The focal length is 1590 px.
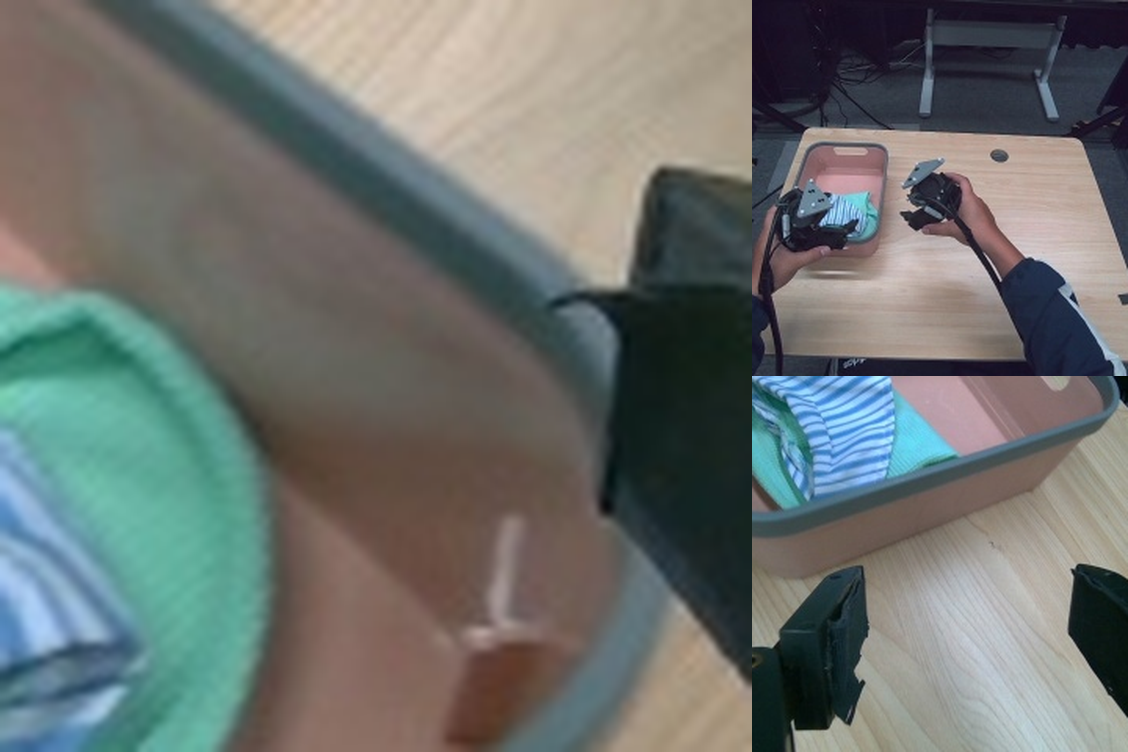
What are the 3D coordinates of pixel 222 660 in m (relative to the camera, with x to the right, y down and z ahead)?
(-0.022, 0.039, 0.224)

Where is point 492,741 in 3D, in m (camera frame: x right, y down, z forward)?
(0.014, 0.049, 0.230)

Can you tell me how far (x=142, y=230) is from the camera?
0.236 m

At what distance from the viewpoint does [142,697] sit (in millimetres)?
227

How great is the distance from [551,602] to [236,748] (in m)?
0.054

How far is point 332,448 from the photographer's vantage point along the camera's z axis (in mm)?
235

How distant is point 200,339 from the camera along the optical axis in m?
0.245

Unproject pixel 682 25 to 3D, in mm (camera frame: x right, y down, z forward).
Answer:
(52, -63, 305)

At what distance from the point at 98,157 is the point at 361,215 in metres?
0.060

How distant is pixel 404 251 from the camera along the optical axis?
188 mm

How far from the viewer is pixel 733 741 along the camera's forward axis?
241 mm

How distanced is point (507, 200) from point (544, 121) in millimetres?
19

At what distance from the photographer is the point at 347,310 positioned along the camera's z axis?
20.6cm

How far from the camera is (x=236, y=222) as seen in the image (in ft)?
0.700

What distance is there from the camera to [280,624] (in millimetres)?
244
